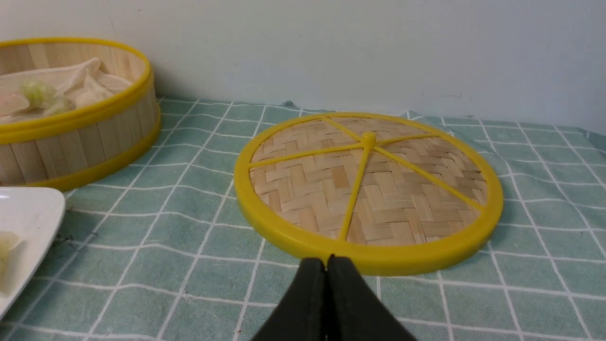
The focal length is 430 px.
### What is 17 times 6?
17 times 6 is 102.

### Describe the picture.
A round woven lid lies on a checked cloth, with a steamer basket holding food and part of a plate to the left, and a dark gripper tip at the bottom.

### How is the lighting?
Bright and fairly even

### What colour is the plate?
White

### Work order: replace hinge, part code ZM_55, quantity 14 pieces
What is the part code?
The part code is ZM_55.

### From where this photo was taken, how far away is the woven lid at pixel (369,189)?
37.6 centimetres

